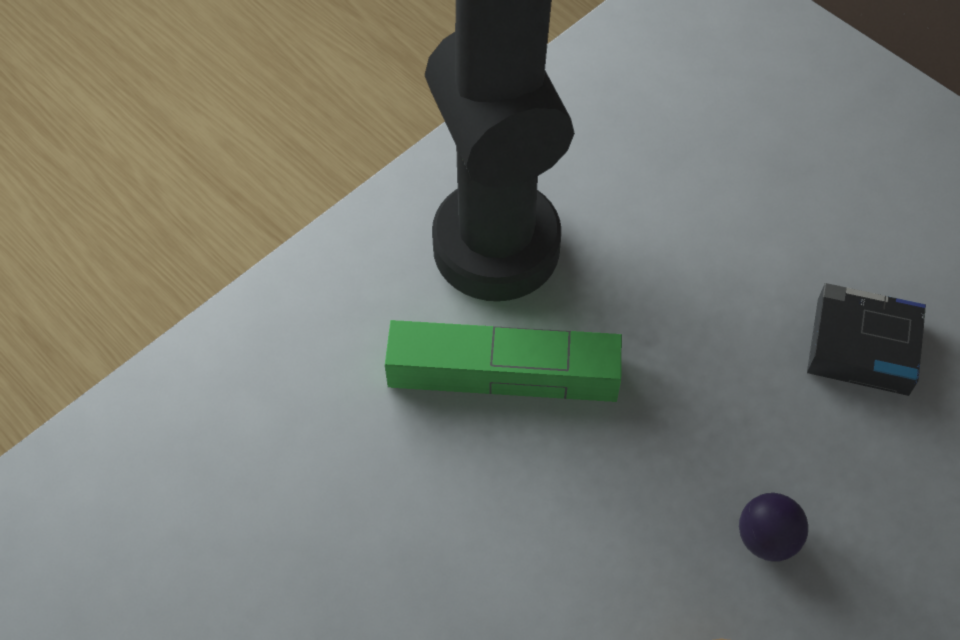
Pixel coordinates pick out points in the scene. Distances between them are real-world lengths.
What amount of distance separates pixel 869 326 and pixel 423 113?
1080 mm

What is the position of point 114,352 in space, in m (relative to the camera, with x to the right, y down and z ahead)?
(-0.508, 0.045, 1.740)

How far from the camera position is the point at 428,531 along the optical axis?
3.125 feet

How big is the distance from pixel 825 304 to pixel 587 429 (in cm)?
22.2

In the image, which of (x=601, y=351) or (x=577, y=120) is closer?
(x=601, y=351)

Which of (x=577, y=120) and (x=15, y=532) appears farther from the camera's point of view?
(x=577, y=120)

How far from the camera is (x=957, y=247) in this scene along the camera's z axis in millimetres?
1085

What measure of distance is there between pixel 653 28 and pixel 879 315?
0.378m

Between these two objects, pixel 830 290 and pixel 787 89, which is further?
pixel 787 89

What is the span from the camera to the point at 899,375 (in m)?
0.989

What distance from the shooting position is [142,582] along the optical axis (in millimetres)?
933

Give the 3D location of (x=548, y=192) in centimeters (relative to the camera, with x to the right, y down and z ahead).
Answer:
(6.1, -11.4, 111.7)

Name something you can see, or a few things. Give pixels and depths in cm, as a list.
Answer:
- box (867, 339): 100.6 cm

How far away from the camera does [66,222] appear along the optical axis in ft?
6.084

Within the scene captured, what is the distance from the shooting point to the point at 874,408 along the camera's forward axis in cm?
100.5

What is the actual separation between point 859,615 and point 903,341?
226 millimetres

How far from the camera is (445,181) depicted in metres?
1.123

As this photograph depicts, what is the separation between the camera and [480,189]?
96.3cm
